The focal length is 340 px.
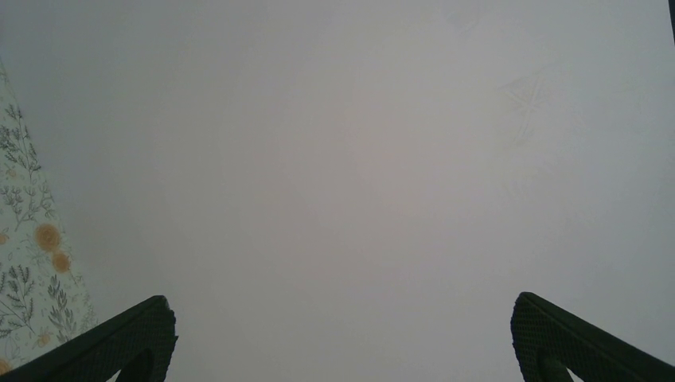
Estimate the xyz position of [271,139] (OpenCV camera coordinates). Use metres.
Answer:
(-0.098, -0.080, 0.501)

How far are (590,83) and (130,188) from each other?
0.699 m

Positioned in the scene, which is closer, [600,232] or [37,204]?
[37,204]

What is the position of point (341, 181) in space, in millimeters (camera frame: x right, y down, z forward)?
(3, -18, 508)

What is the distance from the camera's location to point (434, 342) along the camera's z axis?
0.537m

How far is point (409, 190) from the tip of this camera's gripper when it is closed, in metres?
0.429

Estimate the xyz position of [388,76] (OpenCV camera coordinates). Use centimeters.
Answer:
(7.1, -16.9, 49.2)

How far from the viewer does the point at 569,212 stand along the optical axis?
20.36 inches

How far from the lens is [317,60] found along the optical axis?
1.604 ft

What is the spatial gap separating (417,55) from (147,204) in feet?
1.492

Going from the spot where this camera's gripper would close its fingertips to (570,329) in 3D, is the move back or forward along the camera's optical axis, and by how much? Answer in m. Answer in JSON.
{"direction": "back", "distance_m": 0.024}

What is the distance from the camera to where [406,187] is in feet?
1.672

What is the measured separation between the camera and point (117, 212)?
511mm

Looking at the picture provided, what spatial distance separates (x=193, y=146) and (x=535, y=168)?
0.510 m

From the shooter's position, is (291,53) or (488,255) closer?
(291,53)

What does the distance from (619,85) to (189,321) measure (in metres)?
0.743

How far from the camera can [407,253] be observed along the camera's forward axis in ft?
1.708

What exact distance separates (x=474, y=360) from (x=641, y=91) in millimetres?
479

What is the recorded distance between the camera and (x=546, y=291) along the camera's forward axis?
20.83 inches

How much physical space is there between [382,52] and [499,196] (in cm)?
27.4

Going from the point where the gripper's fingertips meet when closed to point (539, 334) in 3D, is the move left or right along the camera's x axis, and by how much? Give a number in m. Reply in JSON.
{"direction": "right", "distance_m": 0.046}

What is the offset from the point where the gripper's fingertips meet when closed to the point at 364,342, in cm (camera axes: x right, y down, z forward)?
(3.8, 20.0, 44.2)

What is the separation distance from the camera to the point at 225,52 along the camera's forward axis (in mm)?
486

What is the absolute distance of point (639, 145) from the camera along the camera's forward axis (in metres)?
0.508

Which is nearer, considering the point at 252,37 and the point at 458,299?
the point at 252,37
